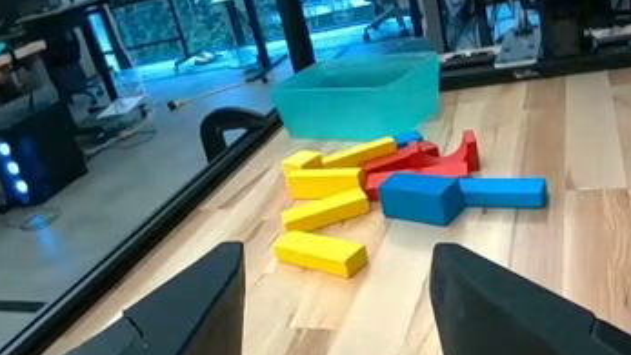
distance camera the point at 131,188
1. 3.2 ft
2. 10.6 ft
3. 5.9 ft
2

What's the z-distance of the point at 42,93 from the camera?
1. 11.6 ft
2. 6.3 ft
1

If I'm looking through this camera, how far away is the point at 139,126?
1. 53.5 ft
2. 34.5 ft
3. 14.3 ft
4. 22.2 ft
3

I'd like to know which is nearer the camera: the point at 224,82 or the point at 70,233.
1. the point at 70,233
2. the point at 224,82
1

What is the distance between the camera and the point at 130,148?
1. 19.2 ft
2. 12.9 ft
2

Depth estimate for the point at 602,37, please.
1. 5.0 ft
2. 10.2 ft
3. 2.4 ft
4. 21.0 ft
3

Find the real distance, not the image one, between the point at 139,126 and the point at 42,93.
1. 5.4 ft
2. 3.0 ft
2

